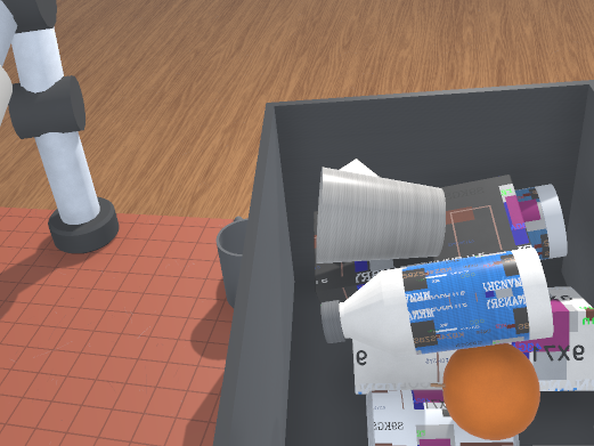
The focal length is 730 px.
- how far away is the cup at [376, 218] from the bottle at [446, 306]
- about 0.092 metres
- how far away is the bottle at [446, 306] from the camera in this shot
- about 0.494 metres
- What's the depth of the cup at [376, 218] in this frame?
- about 0.553 metres
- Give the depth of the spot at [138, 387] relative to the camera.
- about 0.709 metres
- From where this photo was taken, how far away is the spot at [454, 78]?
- about 2.585 metres
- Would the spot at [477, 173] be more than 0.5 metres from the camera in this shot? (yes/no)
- yes
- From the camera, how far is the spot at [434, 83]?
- about 2.562 metres
